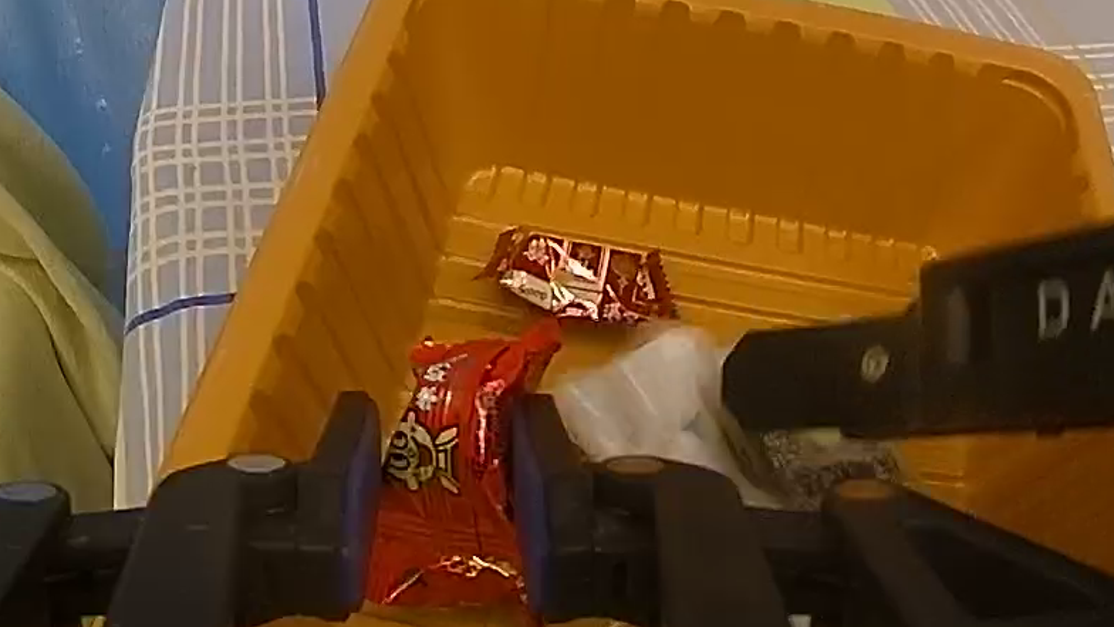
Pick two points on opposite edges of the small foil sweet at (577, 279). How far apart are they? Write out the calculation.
Physical size ≈ 5.2 cm
Edges: (487, 264), (671, 295)
Apparent size = √((671 - 487)² + (295 - 264)²) = 187 px
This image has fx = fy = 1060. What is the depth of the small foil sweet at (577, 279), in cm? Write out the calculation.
Depth = focal length × physical size / apparent size = 1060 × 5.2 / 187 = 29.5 cm
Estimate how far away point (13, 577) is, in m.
0.080
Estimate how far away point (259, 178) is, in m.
0.330
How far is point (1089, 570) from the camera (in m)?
0.073
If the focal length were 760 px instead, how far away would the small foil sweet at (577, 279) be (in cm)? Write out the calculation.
Depth = focal length × physical size / apparent size = 760 × 5.2 / 187 = 21.1 cm
